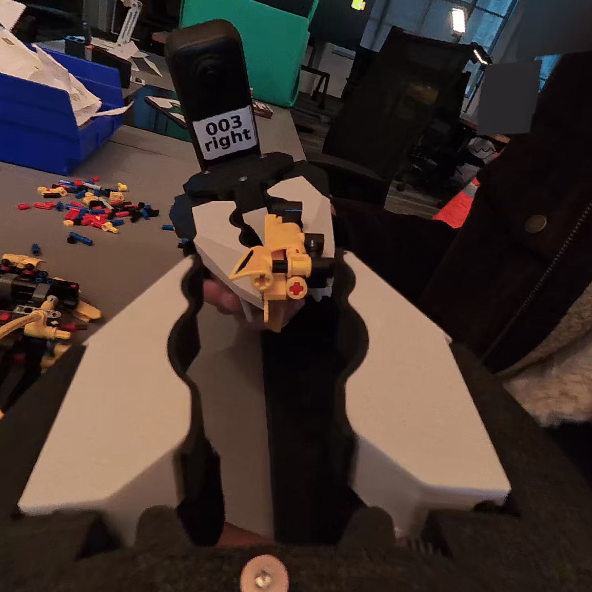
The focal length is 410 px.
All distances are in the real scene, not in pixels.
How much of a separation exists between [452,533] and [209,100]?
0.257 meters

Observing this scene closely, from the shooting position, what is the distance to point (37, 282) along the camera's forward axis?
0.281 m

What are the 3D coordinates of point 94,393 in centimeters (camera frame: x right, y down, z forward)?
(-3.9, 1.9, 7.8)

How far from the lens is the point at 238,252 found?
0.182m

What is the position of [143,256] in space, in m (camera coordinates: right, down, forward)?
(-0.153, -0.040, 0.399)

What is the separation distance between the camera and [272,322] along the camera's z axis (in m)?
0.156

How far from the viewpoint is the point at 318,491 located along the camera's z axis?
23.0cm

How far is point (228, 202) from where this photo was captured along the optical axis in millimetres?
232

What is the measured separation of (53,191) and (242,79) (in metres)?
0.302

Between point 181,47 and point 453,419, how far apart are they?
237 millimetres

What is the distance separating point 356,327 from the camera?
0.103m

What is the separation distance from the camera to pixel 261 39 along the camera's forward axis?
1.255 meters

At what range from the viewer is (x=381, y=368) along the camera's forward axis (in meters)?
0.088

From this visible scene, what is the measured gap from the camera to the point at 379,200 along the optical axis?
1150 millimetres

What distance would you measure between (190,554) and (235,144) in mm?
267

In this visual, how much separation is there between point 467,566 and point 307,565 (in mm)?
22

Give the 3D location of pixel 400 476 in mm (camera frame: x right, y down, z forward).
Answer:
(16, 29, 67)
